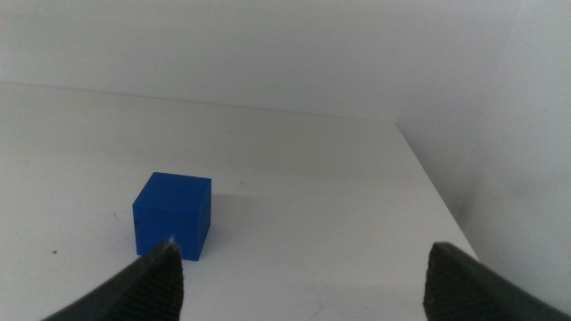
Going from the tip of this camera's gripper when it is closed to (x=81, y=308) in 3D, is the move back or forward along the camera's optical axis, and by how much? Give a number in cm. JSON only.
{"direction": "back", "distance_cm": 4.1}

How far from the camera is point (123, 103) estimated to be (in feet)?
1.99

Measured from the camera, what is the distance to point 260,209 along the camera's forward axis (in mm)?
417

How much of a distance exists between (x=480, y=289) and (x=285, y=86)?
0.57 metres

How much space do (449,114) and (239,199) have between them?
0.42 meters

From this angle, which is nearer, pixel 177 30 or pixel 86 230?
pixel 86 230

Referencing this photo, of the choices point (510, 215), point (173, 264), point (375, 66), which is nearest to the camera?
point (173, 264)

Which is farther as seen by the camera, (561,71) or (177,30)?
(177,30)

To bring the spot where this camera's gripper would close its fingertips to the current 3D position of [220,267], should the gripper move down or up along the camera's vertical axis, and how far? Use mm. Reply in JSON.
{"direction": "down", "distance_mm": 59}

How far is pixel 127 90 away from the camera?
0.64 meters

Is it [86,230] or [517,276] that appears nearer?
[86,230]

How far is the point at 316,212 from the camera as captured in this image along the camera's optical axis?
0.43 metres

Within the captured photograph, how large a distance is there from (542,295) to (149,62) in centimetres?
61.5

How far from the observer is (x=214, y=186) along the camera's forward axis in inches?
17.45

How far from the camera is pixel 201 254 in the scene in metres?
0.35

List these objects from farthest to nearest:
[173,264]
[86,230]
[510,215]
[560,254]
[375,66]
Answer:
[375,66], [510,215], [560,254], [86,230], [173,264]

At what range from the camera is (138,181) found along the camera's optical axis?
0.43 m

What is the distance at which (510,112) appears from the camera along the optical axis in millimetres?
592

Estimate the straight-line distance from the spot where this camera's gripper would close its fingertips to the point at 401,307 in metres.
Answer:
0.24

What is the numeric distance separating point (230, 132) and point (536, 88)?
0.42 metres

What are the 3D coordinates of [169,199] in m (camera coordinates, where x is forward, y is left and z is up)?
(0.325, 0.094, -0.032)

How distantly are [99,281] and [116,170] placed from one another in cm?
16.4

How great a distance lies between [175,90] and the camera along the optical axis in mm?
640

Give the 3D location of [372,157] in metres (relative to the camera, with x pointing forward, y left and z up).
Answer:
(0.561, -0.120, 0.003)

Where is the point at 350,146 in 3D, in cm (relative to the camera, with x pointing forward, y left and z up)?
(58.0, -9.3, 1.9)

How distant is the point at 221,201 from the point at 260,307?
140 mm

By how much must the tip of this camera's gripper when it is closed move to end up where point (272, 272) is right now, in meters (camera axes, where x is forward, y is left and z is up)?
(0.222, 0.018, -0.064)
